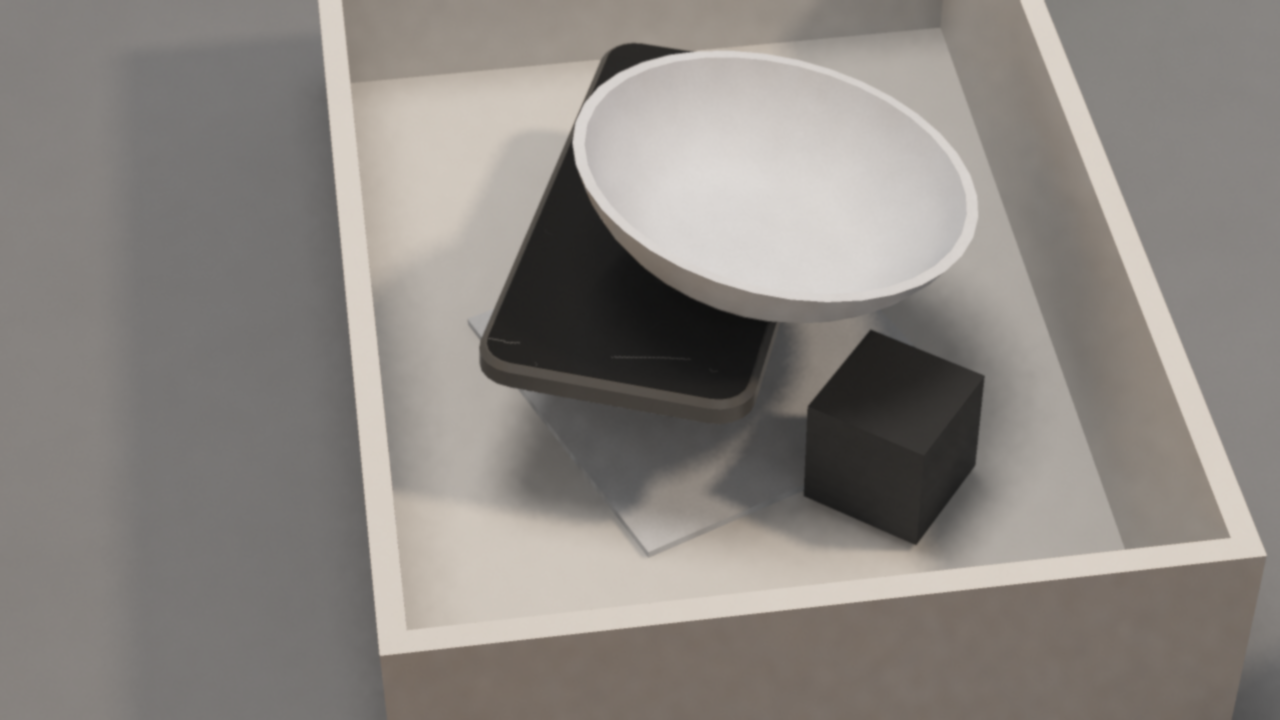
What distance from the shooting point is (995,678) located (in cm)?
65.1

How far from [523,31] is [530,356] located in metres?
0.18

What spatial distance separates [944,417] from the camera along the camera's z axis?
717 millimetres

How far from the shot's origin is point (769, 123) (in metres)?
0.77

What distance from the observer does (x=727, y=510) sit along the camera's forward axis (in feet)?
2.43

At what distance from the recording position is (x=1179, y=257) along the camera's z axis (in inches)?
32.18

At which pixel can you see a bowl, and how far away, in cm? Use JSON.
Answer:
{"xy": [773, 185], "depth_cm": 76.8}

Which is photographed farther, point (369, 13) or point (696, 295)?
point (369, 13)

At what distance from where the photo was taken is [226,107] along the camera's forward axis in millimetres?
872

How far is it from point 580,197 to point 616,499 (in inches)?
3.38

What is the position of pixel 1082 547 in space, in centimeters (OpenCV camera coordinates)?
(11.5, 4.9, 73.2)

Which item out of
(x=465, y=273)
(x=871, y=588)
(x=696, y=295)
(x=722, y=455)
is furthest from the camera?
(x=465, y=273)

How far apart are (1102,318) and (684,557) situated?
12.5 centimetres

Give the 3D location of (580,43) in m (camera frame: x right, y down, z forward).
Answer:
(-0.019, -0.099, 0.877)

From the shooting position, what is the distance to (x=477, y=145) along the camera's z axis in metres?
0.85

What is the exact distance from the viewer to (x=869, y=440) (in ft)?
2.35

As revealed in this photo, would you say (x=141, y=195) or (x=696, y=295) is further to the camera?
(x=141, y=195)

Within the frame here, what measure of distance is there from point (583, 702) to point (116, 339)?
0.23m
